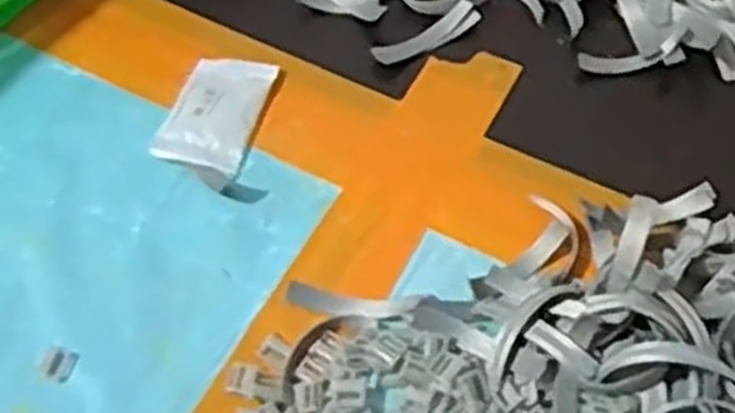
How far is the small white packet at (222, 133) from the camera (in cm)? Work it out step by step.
Endpoints: (264, 62), (212, 189)
True size ≈ 6.2 cm
Size in pixels = √((264 - 212)² + (189 - 62)²) = 137 px
Focal length ≈ 1020 px
Depth = focal length × true size / size in pixels = 1020 × 6.2 / 137 = 46.2 cm
